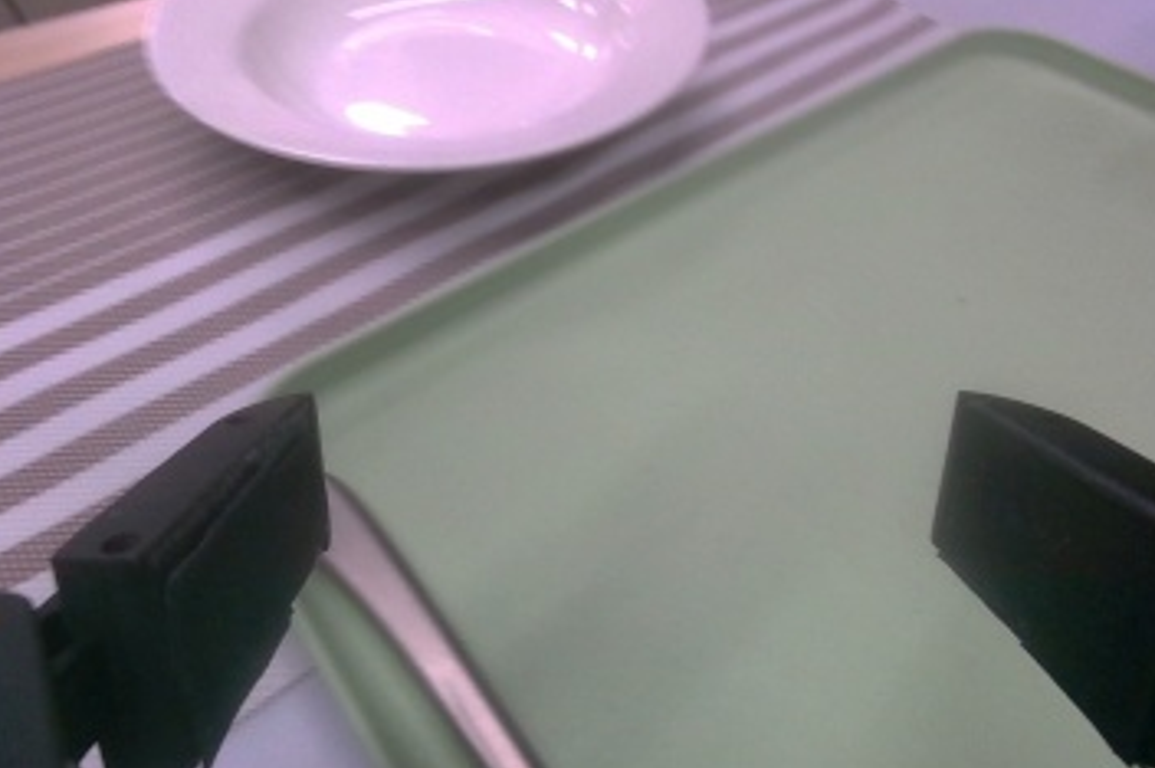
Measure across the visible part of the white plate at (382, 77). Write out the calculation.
Physical size ≈ 18.1 cm
Edge pixels: (159, 78), (684, 78)
Size in pixels = 684 - 159 = 525 px
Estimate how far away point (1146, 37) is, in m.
0.357
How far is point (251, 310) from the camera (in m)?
0.222
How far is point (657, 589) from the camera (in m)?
0.168
